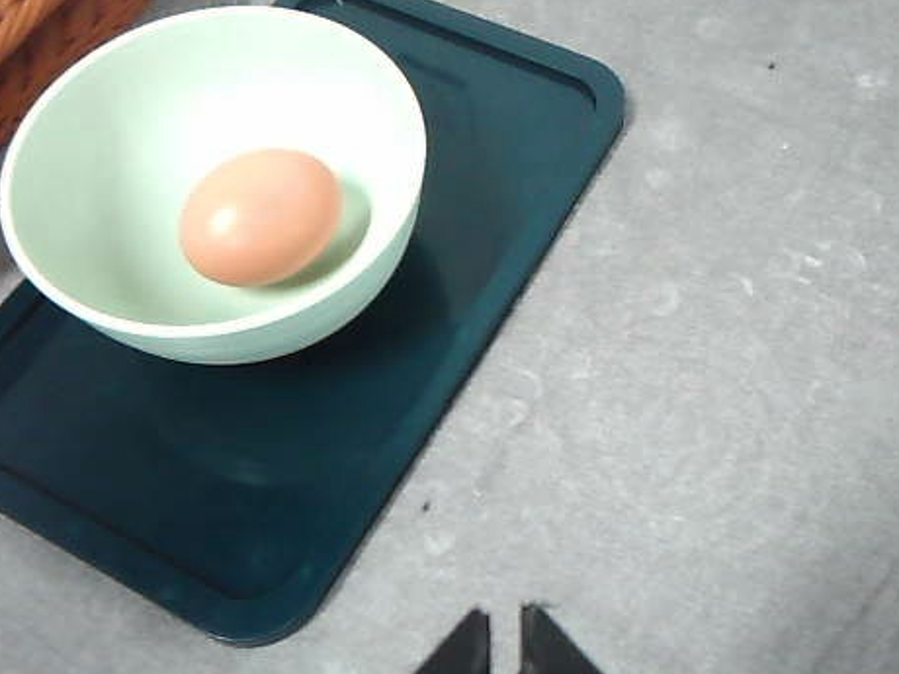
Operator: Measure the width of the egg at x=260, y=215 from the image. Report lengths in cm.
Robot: 5.3 cm.
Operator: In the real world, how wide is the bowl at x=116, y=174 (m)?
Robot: 0.128 m.
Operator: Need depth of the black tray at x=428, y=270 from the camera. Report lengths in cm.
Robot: 33.1 cm.
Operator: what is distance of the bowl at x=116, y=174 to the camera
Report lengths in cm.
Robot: 31.2 cm.
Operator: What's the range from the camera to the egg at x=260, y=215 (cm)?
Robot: 29.0 cm.
